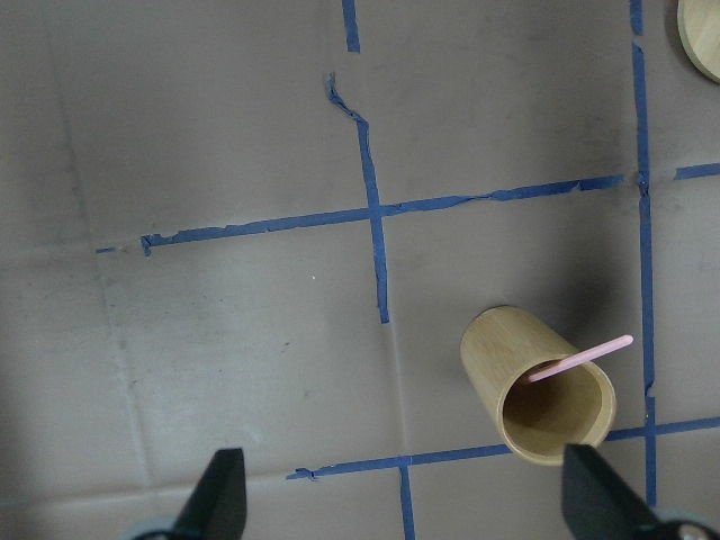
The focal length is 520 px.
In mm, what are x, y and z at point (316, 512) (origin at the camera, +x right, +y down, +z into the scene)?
(-49, 240, 507)

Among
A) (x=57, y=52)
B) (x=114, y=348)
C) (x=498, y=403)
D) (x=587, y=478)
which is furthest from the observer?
(x=114, y=348)

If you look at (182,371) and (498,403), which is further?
(182,371)

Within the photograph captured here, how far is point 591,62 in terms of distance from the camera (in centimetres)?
43.7

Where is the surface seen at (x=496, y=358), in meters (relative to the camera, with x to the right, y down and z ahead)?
(0.097, 0.068, 0.387)

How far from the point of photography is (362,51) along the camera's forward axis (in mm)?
434

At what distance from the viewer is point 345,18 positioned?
1.408 feet

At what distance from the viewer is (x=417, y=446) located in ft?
1.624

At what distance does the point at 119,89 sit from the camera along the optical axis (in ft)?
1.435

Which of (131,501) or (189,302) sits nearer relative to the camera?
(189,302)

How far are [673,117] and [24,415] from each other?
646 millimetres

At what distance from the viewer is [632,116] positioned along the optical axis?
1.458 ft

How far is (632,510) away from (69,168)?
1.578 feet

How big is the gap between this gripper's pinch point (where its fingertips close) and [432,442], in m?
0.356

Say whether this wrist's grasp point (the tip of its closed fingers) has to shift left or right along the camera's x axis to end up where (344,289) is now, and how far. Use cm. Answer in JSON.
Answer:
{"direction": "left", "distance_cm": 3.1}

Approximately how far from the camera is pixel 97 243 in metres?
0.460

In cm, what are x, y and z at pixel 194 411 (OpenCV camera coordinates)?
(-16.2, 13.6, 48.7)

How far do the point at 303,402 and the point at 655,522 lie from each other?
40.1 cm

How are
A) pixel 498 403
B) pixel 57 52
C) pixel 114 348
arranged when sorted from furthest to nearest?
1. pixel 114 348
2. pixel 57 52
3. pixel 498 403

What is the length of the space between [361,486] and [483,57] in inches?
16.00

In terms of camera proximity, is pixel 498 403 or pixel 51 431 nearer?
pixel 498 403

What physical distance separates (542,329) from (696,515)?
0.956 feet

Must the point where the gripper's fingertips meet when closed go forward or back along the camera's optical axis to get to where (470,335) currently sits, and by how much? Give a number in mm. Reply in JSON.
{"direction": "forward", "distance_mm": 296}

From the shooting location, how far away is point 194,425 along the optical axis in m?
0.490

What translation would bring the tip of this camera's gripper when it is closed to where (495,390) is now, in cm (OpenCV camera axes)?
(8.0, 2.8, 20.7)

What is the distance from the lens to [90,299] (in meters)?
0.468

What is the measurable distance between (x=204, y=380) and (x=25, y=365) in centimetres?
16.6
